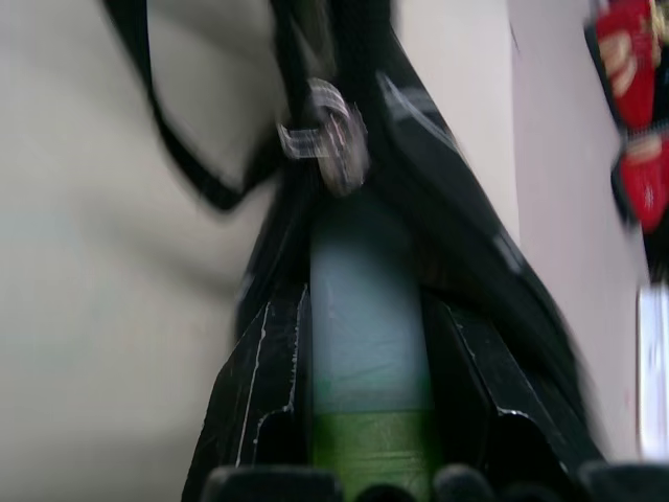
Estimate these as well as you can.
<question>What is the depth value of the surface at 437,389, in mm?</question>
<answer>About 78 mm.</answer>
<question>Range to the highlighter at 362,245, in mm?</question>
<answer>About 92 mm.</answer>
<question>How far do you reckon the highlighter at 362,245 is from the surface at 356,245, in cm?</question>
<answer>About 0.1 cm.</answer>
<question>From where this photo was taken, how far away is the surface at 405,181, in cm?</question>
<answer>About 7.7 cm.</answer>
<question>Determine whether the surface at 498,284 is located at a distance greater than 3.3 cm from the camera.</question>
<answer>Yes.</answer>
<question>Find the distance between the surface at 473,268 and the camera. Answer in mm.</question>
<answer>About 75 mm.</answer>
